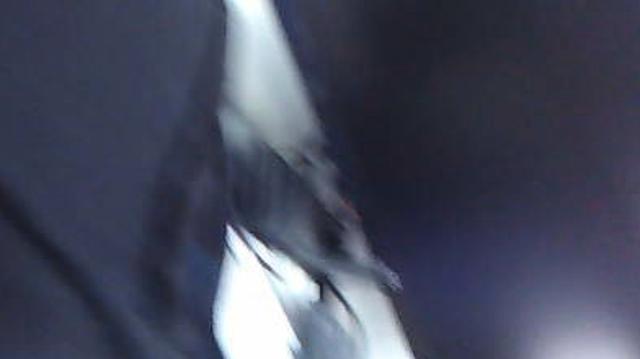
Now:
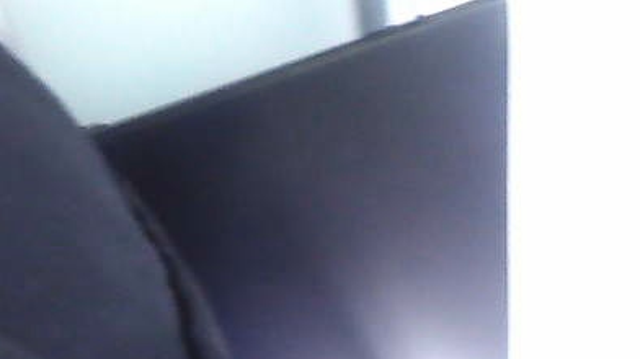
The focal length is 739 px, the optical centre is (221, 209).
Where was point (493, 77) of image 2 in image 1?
out of view
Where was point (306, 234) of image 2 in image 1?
[599, 112]
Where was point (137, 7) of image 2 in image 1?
out of view
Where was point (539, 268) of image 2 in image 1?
out of view
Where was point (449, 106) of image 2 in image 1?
out of view
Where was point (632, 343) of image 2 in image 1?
out of view
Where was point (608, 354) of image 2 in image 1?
out of view
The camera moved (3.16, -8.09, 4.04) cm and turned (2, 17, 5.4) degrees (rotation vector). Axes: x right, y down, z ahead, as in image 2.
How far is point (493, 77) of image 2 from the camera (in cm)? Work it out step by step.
Same point in image 1: out of view, so can't triangulate
Depth ≈ 46.0 cm
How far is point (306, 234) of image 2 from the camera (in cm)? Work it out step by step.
Same point in image 1: (599, 112)
Lens distortion: small
Corrected for the turn = (599, 112) rotated by (-2, -17, -5.4) degrees = (344, 124)
Disparity in y = 124 − 234 = -110 px
Pixels from centre = 124 − 209 = -85 px
Depth = (focal length × move down − pixels from centre × move ahead) ÷ disparity = (739 × (-8.09) − (-85) × 4.04) ÷ (-110) = (-5978.51 − (-343.4)) ÷ (-110) = -5635.11 ÷ (-110) = 51.2 cm
